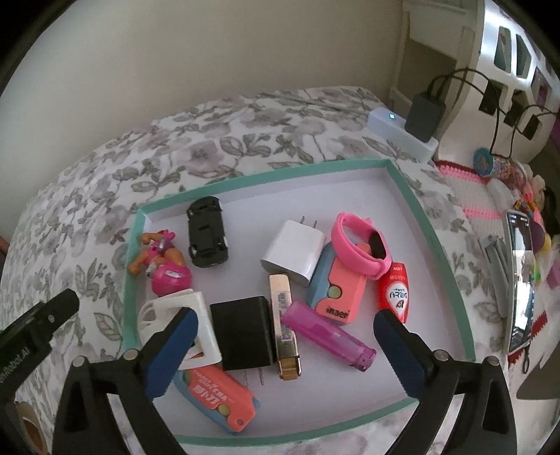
The camera sees the pink toy dog at x=165, y=267 at a depth of 15.7 centimeters.
Of the black toy car at x=207, y=232 and the point at x=226, y=352, the one farther from the camera is the black toy car at x=207, y=232.
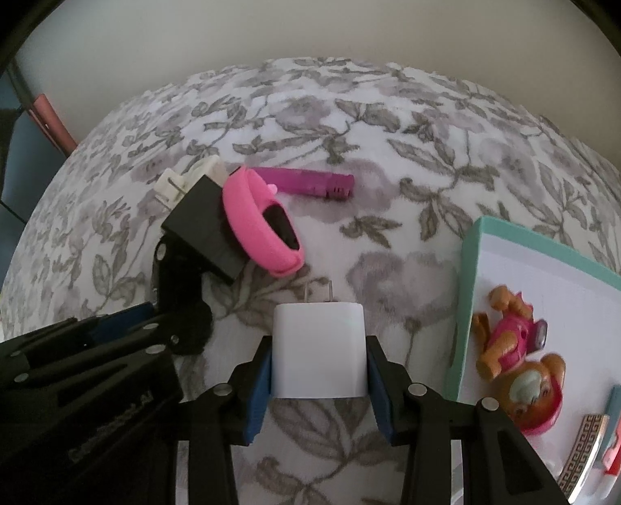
The camera sees the white charger at x=317, y=348 at a depth of 9.6 centimeters.
Of the point at x=305, y=366 and the point at x=355, y=254, the one farther from the camera is the point at x=355, y=254.
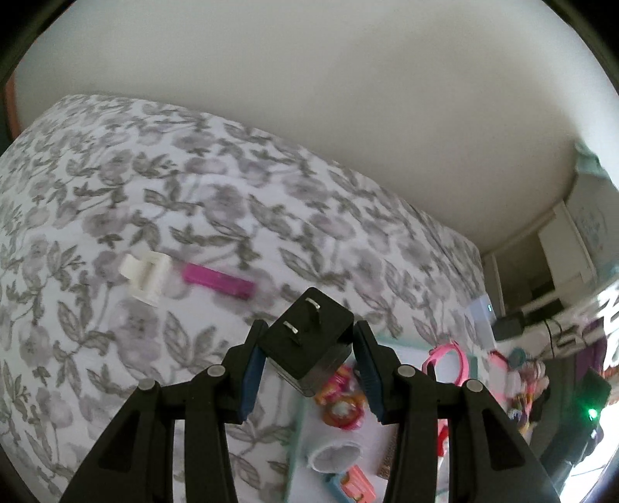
The camera sees the bedspread at x=193, y=194 at a depth of 28.6 centimeters.
Of the point at x=220, y=369 and the point at x=328, y=442, the one farther from the camera is the point at x=328, y=442.
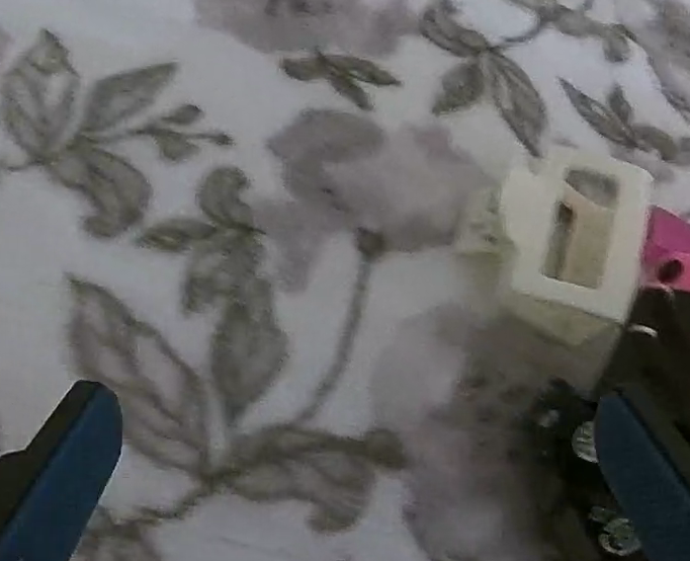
The camera sees the cream clip at x=576, y=251 at a depth of 17.0 centimeters.
